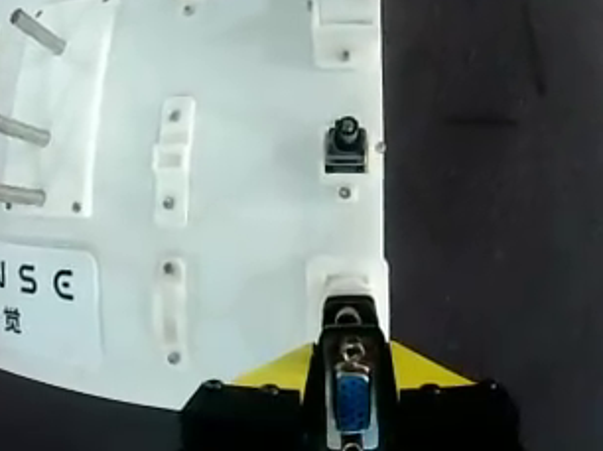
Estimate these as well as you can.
| Euclidean distance pixel (334, 71) to the plug at (349, 410) | 14.1 centimeters |
| the plug at (349, 410) distance to camera | 10.2 centimeters |
| sensor-to-pixel (527, 40) distance | 17.9 centimeters |
| straight-line distance pixel (479, 241) to pixel (491, 320) | 3.9 centimeters |
| depth reading for pixel (180, 383) | 18.5 centimeters |
| pixel (334, 71) distance to camera | 17.9 centimeters |
